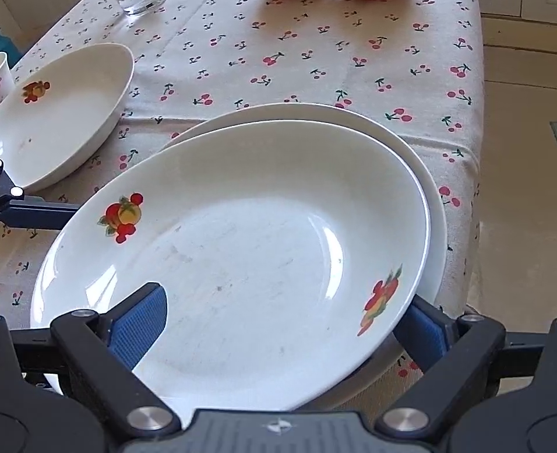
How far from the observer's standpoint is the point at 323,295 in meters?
0.161

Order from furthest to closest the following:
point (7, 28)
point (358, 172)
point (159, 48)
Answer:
point (7, 28) > point (159, 48) > point (358, 172)

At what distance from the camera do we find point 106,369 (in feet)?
0.239

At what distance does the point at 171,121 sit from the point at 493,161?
0.797 meters

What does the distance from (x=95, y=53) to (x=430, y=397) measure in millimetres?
414

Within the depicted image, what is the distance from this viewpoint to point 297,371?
0.461 feet

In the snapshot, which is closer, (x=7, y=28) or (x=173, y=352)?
(x=173, y=352)

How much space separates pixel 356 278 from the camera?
0.157 meters

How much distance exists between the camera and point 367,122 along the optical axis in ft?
0.655

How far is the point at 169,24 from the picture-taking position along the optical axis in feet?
1.377

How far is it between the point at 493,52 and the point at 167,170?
118.0 centimetres

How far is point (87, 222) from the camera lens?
19.3 cm

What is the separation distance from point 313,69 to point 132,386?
0.294 meters

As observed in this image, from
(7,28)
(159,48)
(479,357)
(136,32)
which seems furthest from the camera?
(7,28)

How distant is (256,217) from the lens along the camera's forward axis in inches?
7.53

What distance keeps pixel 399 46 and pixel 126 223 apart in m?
0.245

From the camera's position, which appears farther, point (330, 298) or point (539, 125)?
point (539, 125)

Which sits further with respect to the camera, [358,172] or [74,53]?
[74,53]

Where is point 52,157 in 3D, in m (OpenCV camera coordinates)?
(-0.195, -0.056, 0.336)

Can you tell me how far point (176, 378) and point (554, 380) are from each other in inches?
4.90

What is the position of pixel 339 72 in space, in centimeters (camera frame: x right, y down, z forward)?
(4.6, -11.5, 30.8)

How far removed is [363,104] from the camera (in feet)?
0.929

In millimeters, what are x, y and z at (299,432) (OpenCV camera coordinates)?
(3, 29, 55)
